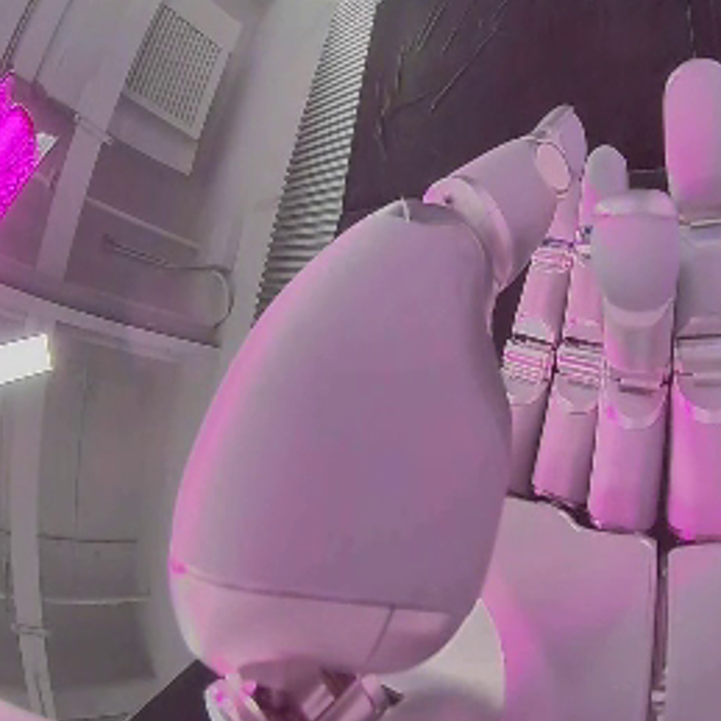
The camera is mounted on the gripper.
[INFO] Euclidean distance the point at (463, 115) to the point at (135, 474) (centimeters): 185.5
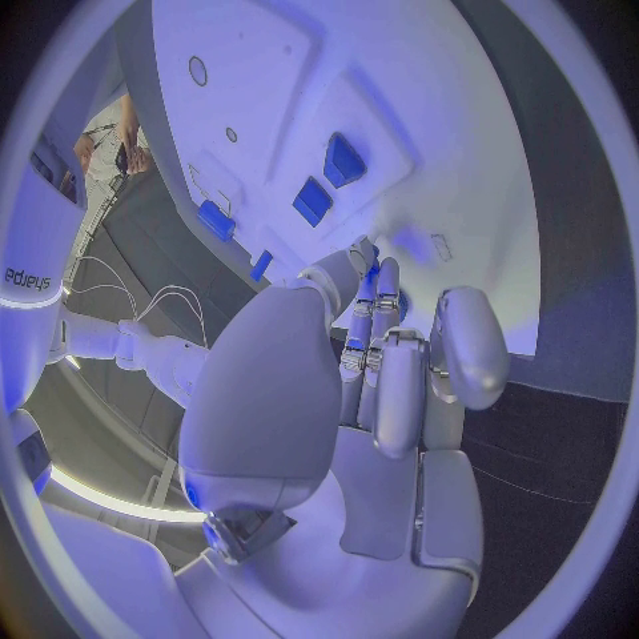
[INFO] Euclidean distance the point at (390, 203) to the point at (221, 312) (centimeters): 152.5
